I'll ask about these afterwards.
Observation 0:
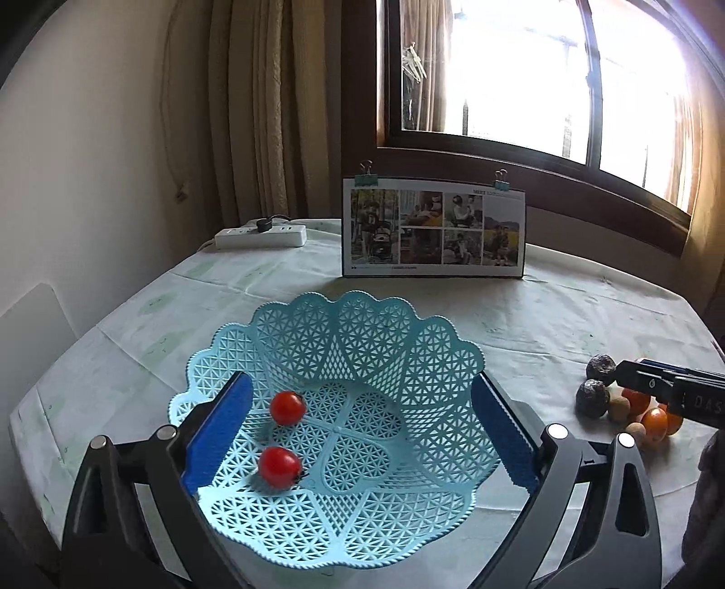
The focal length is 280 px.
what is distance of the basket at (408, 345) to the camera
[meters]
0.235 m
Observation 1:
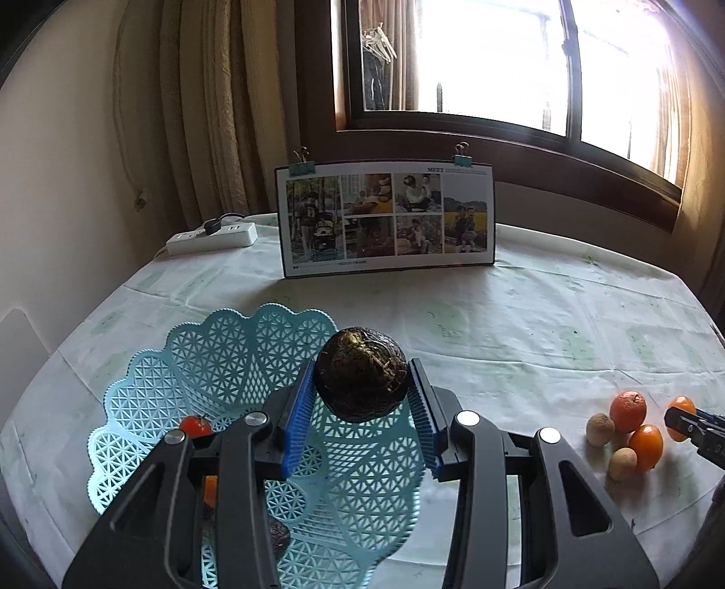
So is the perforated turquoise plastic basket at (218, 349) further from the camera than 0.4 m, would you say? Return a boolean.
false
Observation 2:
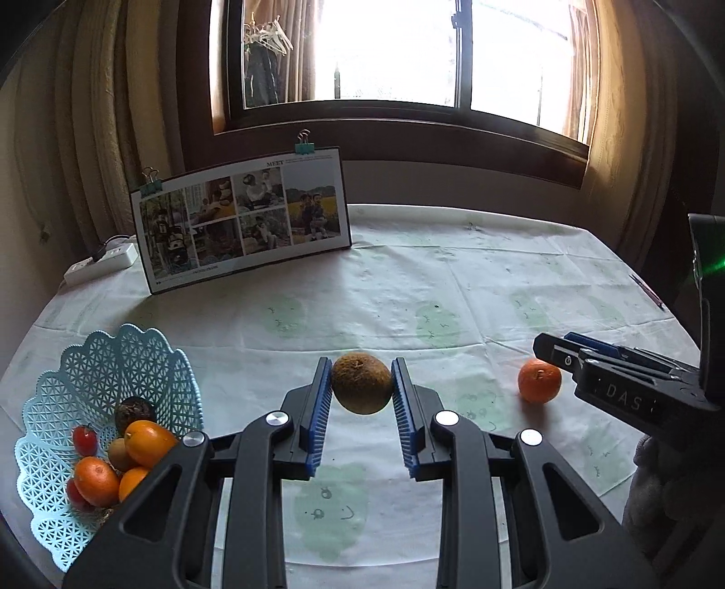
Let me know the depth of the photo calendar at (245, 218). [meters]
0.325 m
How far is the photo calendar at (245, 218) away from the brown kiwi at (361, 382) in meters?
0.297 m
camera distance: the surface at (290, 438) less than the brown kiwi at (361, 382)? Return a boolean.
true
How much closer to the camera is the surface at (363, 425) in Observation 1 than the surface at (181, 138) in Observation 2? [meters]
0.421 m
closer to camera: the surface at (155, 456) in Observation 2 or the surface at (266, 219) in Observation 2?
the surface at (155, 456) in Observation 2
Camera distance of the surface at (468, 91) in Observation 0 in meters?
0.736 m
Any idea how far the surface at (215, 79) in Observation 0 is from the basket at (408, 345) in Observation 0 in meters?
0.901 m
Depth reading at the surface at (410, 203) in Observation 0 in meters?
0.376 m
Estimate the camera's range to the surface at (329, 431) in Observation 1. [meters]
0.176 m
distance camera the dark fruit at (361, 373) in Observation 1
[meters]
0.102 m
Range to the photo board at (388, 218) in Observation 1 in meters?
0.341 m
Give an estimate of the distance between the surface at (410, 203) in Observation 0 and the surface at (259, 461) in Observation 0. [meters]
0.356 m
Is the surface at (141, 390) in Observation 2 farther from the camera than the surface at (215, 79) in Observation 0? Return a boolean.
false
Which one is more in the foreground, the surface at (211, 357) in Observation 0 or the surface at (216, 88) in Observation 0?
the surface at (211, 357) in Observation 0
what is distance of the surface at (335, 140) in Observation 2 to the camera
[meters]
0.644 m
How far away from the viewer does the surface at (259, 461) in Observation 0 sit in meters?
0.148 m
